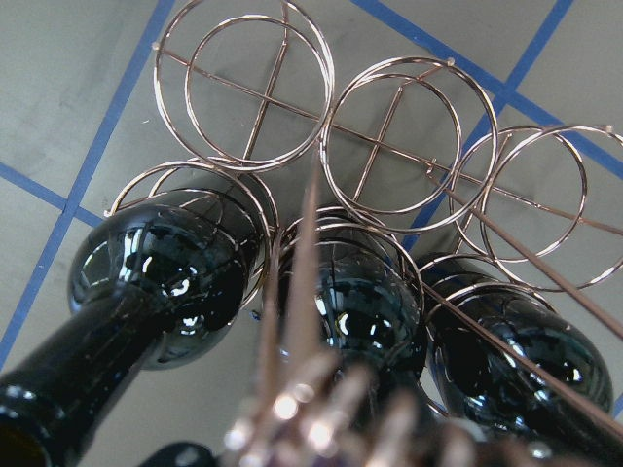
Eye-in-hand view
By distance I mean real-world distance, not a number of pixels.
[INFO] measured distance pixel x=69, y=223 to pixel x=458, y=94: 0.311 m
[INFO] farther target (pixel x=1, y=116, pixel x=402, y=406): pixel x=1, y=116
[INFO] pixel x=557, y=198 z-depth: 0.341 m
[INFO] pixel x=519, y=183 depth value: 0.339 m
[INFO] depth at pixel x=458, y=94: 0.324 m
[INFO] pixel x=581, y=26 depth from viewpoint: 0.313 m
